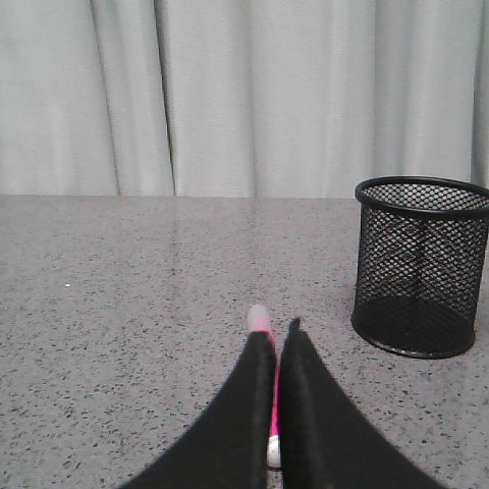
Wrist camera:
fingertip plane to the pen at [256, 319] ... 19 centimetres
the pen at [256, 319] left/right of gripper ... left
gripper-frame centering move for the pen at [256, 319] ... 1 centimetre left, then 10 centimetres down
